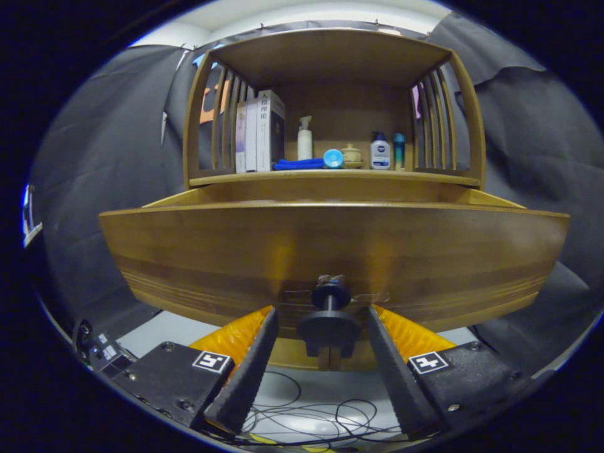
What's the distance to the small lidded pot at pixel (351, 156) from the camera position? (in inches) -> 20.6 in
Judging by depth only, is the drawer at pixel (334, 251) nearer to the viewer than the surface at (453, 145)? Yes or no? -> yes
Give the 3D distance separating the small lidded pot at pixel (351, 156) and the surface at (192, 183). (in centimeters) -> 41.2 cm
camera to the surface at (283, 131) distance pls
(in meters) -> 0.585 m
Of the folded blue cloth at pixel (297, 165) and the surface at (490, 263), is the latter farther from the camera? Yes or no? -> no
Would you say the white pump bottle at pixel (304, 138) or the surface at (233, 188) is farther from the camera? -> the white pump bottle at pixel (304, 138)
